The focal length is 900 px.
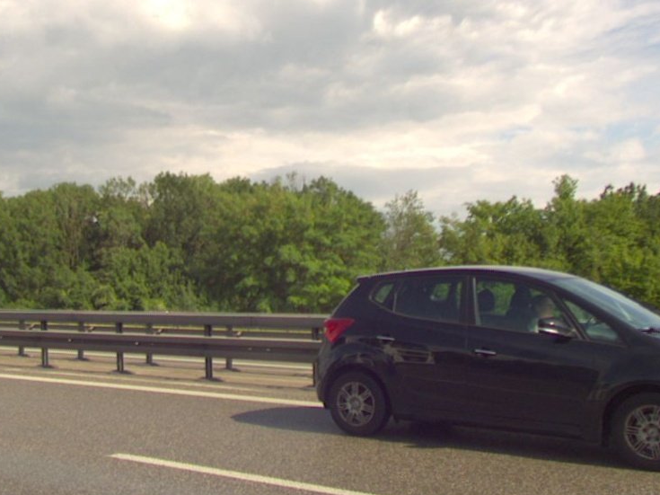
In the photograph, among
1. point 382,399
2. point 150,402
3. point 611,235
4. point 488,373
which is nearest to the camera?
point 488,373

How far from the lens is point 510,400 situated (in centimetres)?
783

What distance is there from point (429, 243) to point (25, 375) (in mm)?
41932

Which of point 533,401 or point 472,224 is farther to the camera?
point 472,224

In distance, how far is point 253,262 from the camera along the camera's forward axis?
51.1m

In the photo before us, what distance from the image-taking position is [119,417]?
9.78 m

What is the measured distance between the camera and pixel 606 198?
6224 centimetres

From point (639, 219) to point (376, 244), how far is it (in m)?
16.6

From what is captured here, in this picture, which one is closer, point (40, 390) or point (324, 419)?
point (324, 419)

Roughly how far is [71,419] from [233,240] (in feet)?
148

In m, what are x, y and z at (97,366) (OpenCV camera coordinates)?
(-4.63, 2.29, 17.26)

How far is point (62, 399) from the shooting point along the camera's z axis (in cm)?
1140

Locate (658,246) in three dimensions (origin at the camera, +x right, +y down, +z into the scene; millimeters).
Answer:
(16638, 10, 49607)

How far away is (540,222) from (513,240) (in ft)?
13.1

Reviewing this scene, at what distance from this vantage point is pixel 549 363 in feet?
25.5

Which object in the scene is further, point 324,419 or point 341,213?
point 341,213

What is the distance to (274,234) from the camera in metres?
49.5

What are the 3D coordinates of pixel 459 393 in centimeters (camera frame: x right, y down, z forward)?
(110, 124, 812)

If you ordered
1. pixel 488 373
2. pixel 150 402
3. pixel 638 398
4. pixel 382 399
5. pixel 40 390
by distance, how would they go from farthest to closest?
1. pixel 40 390
2. pixel 150 402
3. pixel 382 399
4. pixel 488 373
5. pixel 638 398

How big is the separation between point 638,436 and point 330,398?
2823 millimetres

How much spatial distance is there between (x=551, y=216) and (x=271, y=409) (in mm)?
49443

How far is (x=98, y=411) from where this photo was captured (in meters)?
10.4

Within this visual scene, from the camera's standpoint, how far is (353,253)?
2070 inches
